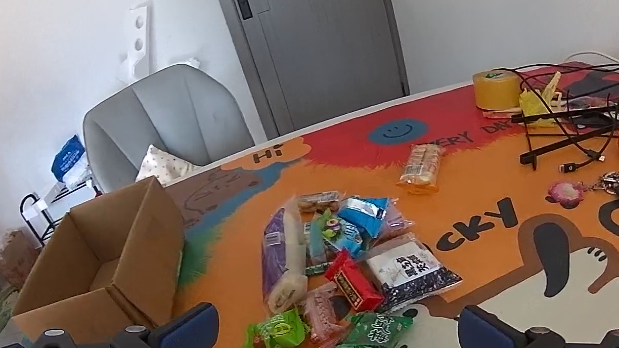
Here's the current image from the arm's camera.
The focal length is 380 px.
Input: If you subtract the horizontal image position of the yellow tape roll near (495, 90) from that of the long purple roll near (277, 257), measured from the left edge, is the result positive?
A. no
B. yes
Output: A
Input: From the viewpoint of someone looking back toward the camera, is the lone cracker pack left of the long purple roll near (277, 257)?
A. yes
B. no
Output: A
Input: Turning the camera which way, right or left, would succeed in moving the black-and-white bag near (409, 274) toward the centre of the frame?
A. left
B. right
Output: B
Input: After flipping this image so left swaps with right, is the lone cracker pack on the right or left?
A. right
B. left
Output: B
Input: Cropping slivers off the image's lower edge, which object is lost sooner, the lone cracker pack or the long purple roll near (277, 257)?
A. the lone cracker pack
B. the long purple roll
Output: B
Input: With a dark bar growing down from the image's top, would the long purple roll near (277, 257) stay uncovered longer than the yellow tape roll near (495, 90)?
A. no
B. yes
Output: B
